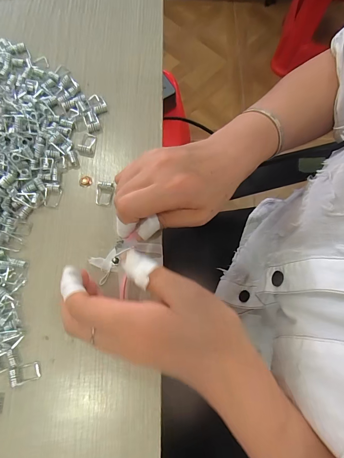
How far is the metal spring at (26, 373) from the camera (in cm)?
23.2
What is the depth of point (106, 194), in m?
0.275
